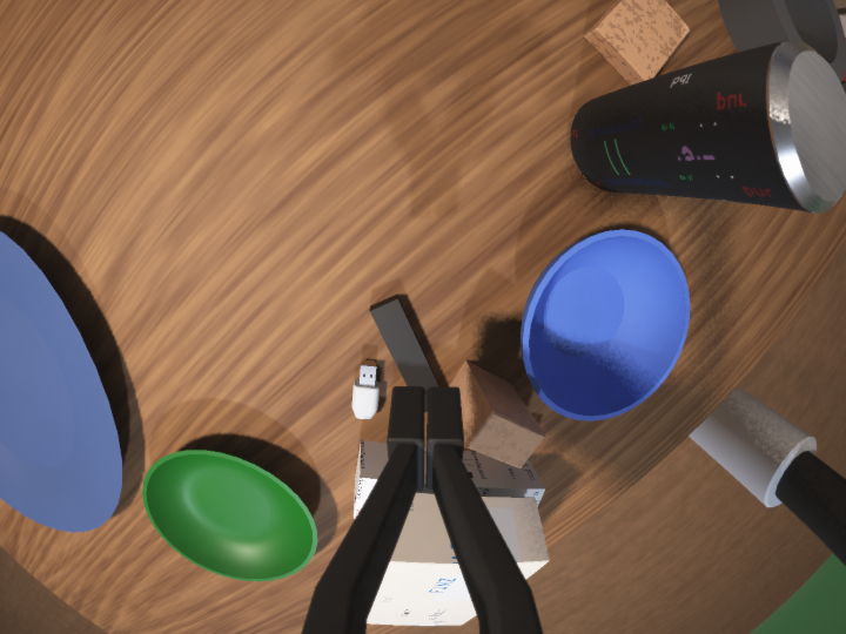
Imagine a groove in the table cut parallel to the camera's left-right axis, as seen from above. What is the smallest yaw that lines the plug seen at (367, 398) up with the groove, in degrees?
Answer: 82
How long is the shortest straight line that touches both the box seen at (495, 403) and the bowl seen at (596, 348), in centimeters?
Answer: 0.8
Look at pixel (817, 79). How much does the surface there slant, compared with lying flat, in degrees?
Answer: 0
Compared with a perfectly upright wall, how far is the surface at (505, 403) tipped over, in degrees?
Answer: 0
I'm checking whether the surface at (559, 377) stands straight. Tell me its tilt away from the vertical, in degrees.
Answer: 38
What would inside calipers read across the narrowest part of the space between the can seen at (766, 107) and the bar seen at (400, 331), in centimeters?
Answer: 11.5
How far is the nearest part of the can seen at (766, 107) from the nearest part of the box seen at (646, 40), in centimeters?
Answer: 1.3
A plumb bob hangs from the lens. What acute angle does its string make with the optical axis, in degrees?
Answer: 18
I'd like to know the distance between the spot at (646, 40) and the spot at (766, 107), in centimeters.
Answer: 13.8
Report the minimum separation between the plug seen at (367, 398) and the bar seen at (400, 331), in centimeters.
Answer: 1.0
